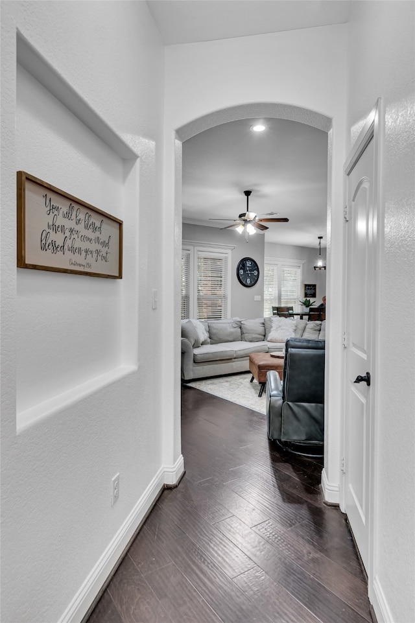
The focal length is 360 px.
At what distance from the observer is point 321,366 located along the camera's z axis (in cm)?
278

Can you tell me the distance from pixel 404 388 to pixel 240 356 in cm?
489

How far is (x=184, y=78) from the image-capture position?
240cm

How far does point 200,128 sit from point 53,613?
8.82 ft

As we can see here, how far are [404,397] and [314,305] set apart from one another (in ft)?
35.4

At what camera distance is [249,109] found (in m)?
2.35

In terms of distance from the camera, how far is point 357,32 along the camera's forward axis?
1.90 meters

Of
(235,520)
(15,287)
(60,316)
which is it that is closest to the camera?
(15,287)

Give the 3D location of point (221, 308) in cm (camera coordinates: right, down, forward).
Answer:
(30, -7, 770)

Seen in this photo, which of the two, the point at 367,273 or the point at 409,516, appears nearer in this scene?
the point at 409,516

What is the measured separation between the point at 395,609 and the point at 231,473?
149cm

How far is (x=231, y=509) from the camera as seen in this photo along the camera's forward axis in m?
2.16

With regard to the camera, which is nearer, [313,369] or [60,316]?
[60,316]

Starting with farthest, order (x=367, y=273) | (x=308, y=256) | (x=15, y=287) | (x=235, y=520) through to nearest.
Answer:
(x=308, y=256) > (x=235, y=520) > (x=367, y=273) > (x=15, y=287)

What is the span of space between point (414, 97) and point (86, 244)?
4.23 feet

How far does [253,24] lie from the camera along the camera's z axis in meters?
2.18

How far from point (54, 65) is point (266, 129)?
2.77 metres

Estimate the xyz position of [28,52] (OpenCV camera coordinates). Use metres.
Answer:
(-0.54, -0.78, 1.08)

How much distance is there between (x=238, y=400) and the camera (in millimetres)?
4496

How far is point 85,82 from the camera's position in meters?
1.40

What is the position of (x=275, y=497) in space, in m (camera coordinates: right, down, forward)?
(0.44, 1.20, 2.30)

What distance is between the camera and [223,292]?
771 cm
